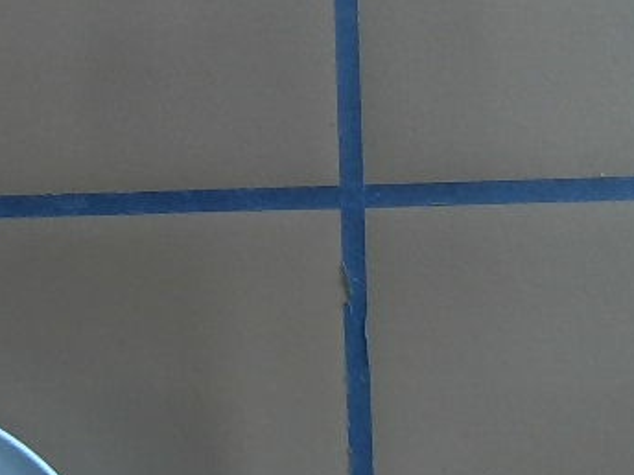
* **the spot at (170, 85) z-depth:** 36.9cm
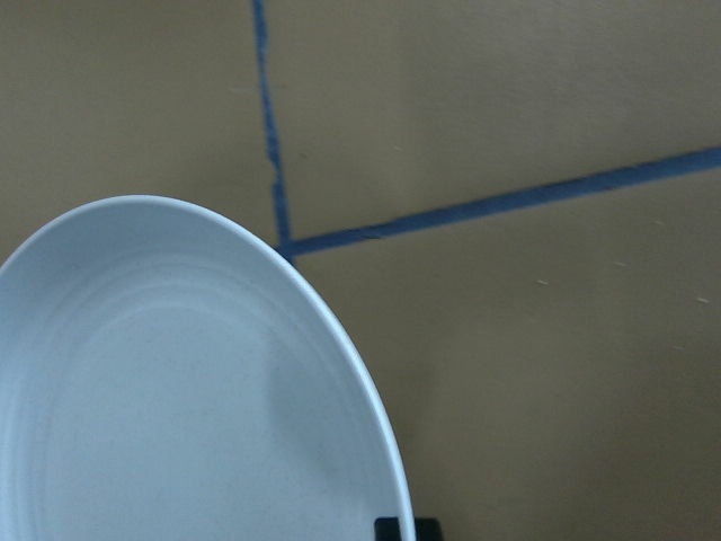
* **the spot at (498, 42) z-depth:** 29.1cm
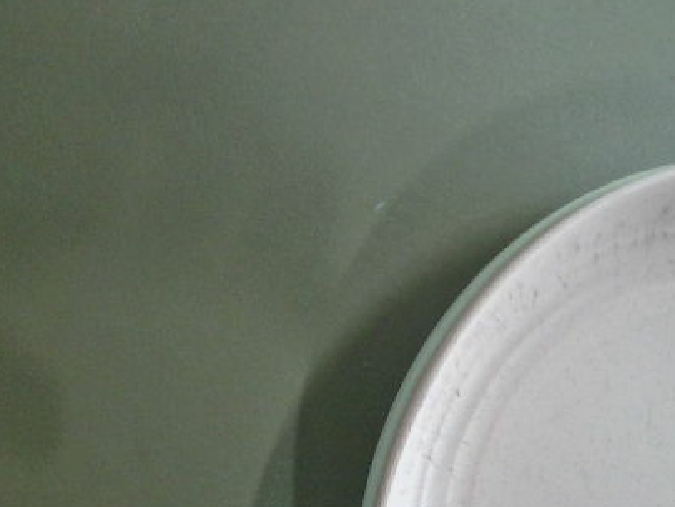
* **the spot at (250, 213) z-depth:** 21.3cm
